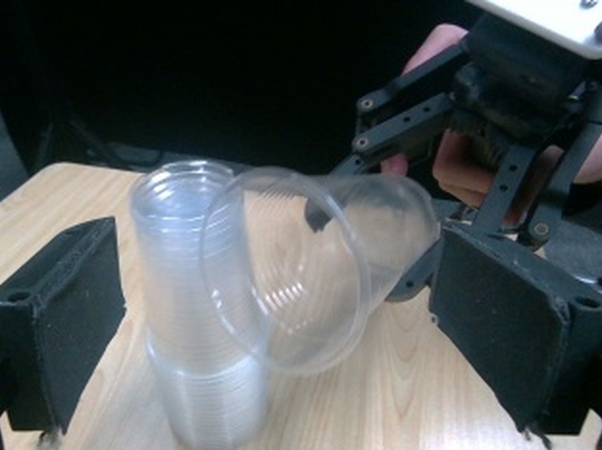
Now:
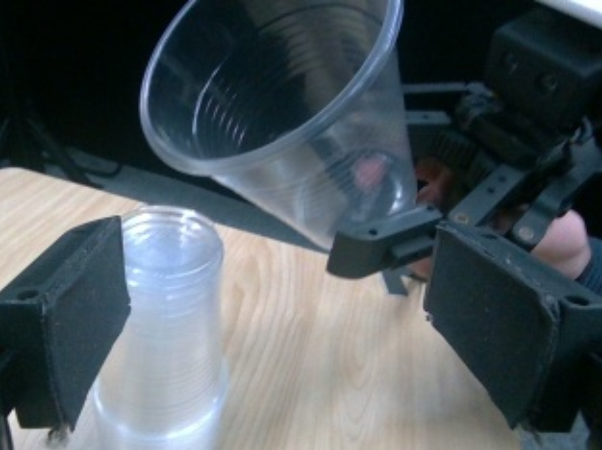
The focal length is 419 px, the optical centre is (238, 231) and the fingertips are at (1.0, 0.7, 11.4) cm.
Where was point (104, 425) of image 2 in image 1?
[161, 371]
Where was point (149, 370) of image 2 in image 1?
[190, 311]
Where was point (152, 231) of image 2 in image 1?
[173, 186]
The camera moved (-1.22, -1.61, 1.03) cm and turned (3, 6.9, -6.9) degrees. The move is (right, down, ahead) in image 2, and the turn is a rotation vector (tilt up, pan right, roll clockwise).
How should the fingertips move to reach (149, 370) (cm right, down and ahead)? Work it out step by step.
Same point in image 1: (190, 311)
Lens distortion: small
With the camera's turn undone = (190, 311) rotated by (-3, -6.9, 6.9) degrees = (126, 326)
Parallax in y = 326 - 370 = -44 px
Pixels from centre = 326 - 231 = 95 px
Depth = (focal length * move down - pixels from centre * move ahead) / parallax = (419 * (-1.61) - 95 * 1.03) / (-44) = (-674.59 - 97.85) / (-44) = -772.44 / (-44) = 17.6 cm
Right of the camera = (x - centre x) * depth / focal length = (149 - 238) * 17.6 / 419 = -3.7 cm
Down from the camera = (y - centre y) * depth / focal length = (370 - 231) * 17.6 / 419 = 5.8 cm
Offset = (right, down, depth) - fingertips = (-3.7, 5.8, 17.6) - (1.0, 0.7, 11.4) = (-4.7, 5.1, 6.2) cm
Is that point where the fingertips would close? no
